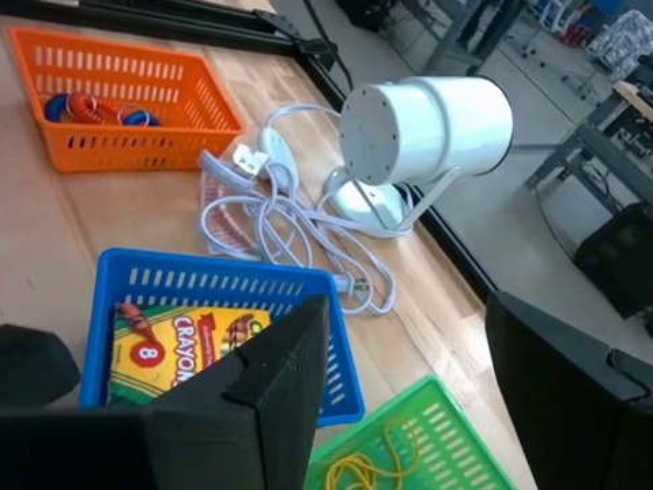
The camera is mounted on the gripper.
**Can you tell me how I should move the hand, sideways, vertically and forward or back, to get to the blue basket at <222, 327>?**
Left 0.111 m / down 0.096 m / forward 0.154 m.

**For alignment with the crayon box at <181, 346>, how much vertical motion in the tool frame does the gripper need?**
Down 0.095 m.

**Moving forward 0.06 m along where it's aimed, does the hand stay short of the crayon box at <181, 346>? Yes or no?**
Yes.

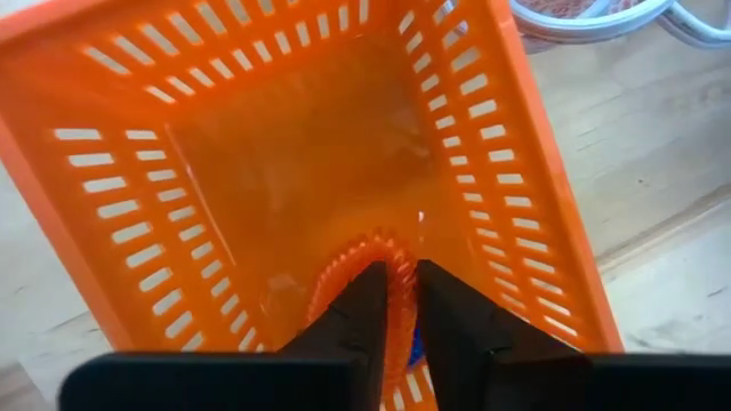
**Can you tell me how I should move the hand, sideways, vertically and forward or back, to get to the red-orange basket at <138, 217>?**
Left 0.074 m / up 0.019 m / back 0.002 m.

